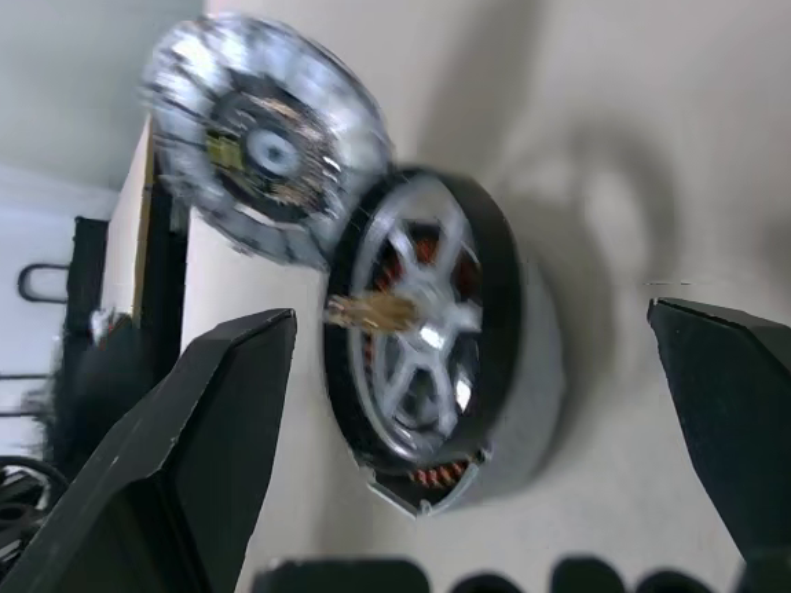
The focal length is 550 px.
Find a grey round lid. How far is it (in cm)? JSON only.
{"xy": [271, 142], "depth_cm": 19.3}
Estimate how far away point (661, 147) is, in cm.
13.9
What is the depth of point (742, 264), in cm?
11.9
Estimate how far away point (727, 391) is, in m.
0.08
